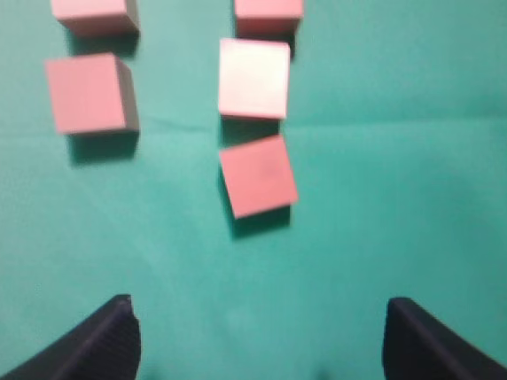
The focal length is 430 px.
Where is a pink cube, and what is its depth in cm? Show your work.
Pixel: (90, 88)
Opposite edges: (51, 100), (133, 90)
Size in the image = √((133 − 51)² + (100 − 90)²) = 83 px
Real size ≈ 3.6 cm
Distance from the camera = focal length × real size / size in the image = 430 × 3.6 / 83 = 18.7 cm
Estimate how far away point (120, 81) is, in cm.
19.1
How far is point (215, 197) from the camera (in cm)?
22.2
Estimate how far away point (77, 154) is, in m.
0.216
